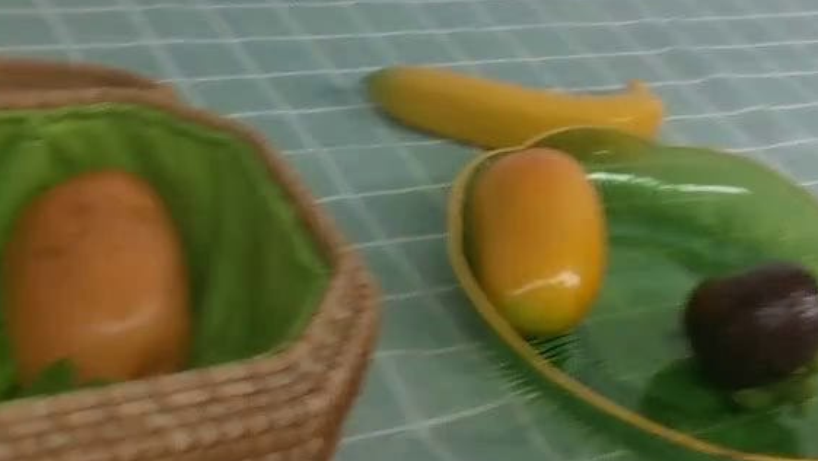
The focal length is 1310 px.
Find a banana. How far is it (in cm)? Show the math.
Position in the image: (495, 114)
Endpoints: (374, 101), (660, 122)
Span in the image = √((660 − 374)² + (122 − 101)²) = 287 px
Physical span ≈ 16.5 cm
Distance from the camera = focal length × physical span ÷ span in the image = 1310 × 16.5 ÷ 287 = 75.3 cm
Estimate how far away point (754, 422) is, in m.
0.585
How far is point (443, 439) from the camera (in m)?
0.562
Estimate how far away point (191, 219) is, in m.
0.469
